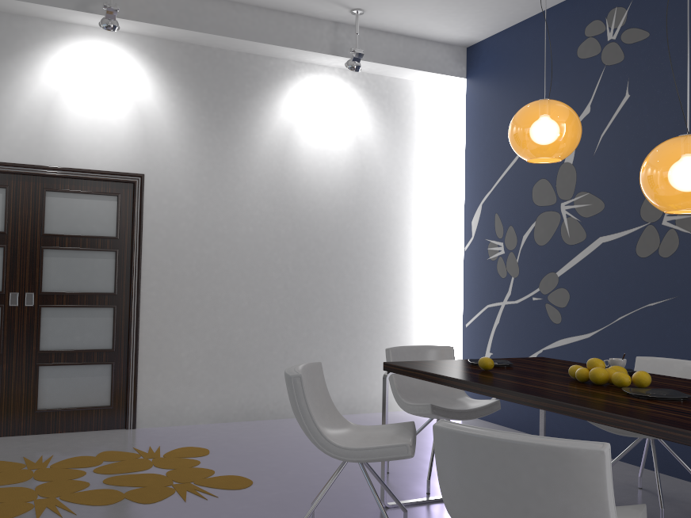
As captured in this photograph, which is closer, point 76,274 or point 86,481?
point 86,481

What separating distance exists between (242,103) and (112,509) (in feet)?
11.9

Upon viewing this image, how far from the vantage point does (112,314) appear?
18.3ft

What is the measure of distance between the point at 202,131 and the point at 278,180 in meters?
0.79

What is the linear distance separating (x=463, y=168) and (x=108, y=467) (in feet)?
14.5

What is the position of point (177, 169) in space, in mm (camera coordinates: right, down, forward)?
(-1403, -743, 5807)

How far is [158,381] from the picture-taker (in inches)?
224

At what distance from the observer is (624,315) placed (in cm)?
502

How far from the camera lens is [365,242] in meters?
6.59

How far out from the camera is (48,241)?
5.36 metres

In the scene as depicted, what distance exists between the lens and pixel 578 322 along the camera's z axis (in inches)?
213

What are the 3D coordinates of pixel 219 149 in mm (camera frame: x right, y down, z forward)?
(-1081, -939, 5972)

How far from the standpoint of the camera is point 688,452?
14.9ft

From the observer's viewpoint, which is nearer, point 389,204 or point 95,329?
point 95,329

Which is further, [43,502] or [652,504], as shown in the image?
[652,504]

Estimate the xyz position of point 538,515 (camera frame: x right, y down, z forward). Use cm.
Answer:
(53, 70, 194)

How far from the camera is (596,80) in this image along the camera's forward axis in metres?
5.33

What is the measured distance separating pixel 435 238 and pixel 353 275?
0.97 m

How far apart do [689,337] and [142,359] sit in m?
4.01

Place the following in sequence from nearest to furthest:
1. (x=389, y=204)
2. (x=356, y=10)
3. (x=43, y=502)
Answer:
(x=43, y=502), (x=356, y=10), (x=389, y=204)

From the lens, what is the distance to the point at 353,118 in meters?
6.56

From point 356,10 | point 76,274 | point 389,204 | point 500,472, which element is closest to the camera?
point 500,472

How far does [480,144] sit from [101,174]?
3373 millimetres
